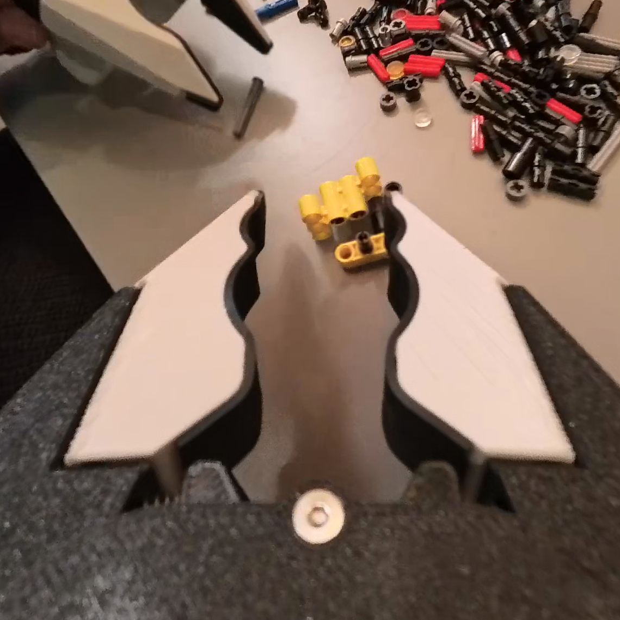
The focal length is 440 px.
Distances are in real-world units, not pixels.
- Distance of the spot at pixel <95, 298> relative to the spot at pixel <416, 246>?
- About 15.6 cm.
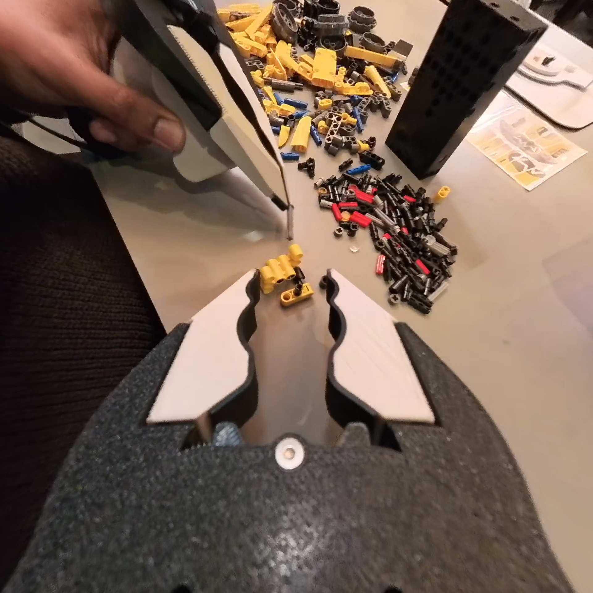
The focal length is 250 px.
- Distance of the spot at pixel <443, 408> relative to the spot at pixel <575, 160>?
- About 39.4 cm.
